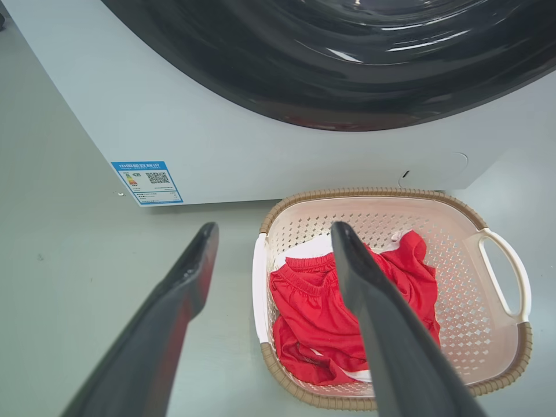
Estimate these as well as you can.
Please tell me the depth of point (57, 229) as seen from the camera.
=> roughly 46.5 cm
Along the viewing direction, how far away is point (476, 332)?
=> roughly 34.3 cm
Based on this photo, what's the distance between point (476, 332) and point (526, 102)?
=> roughly 30.1 cm
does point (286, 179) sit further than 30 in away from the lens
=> nope
